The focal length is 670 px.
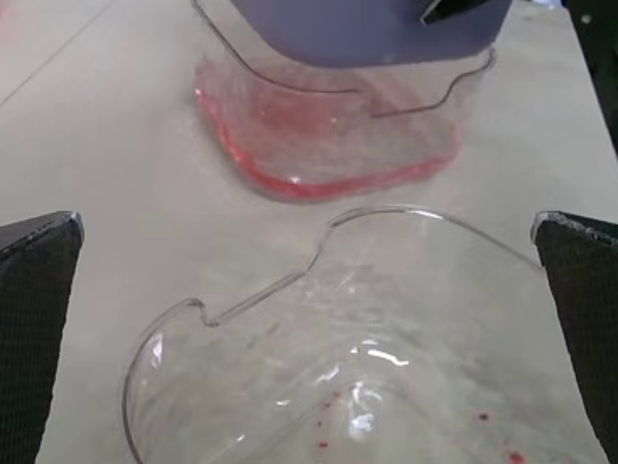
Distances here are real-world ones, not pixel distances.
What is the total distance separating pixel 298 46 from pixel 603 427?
248 mm

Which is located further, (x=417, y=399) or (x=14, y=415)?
(x=417, y=399)

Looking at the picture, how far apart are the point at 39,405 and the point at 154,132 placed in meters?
0.33

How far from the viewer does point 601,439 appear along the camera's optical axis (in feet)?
0.29

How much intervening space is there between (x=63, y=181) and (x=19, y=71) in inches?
5.19

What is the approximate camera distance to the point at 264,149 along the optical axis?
35.4 centimetres

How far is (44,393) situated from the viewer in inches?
3.24

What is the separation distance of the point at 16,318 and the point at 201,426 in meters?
0.18

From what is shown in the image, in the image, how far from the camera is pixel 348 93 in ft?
1.10

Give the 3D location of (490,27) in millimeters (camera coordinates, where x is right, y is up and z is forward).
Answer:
(90, 102, 332)

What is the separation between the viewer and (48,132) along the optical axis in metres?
0.38

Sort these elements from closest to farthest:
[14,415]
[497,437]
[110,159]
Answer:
[14,415]
[497,437]
[110,159]

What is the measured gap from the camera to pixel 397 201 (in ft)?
1.20

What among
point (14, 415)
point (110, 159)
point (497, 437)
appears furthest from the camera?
point (110, 159)

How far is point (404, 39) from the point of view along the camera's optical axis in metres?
0.31

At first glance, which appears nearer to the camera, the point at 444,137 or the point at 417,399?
the point at 417,399

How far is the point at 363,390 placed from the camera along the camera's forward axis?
0.27 m

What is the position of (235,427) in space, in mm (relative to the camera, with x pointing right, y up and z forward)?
(-27, -71, 247)

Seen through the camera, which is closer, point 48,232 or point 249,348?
point 48,232

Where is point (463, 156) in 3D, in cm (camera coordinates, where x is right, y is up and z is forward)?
(9.4, 4.7, 41.2)

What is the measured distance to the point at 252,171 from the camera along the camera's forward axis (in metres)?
0.36

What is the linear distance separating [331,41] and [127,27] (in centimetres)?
25.6

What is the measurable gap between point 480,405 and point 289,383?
76 millimetres
